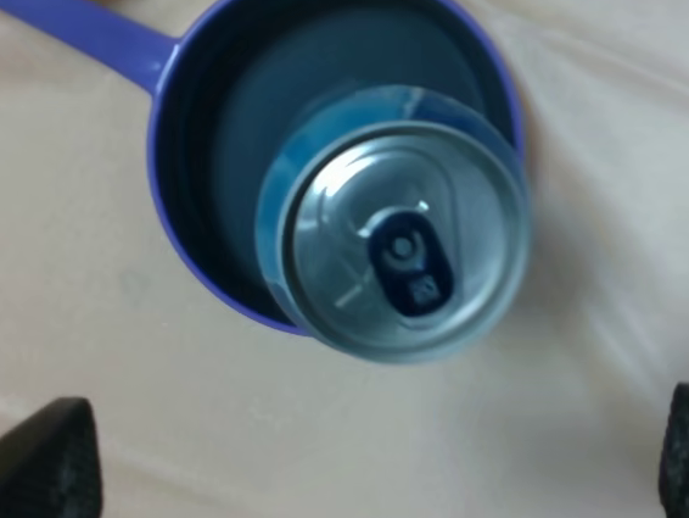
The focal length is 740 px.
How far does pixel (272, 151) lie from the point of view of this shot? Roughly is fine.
322 mm
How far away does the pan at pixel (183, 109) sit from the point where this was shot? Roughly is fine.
298 mm
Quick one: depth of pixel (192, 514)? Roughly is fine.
360 mm
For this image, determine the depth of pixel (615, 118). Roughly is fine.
329 mm
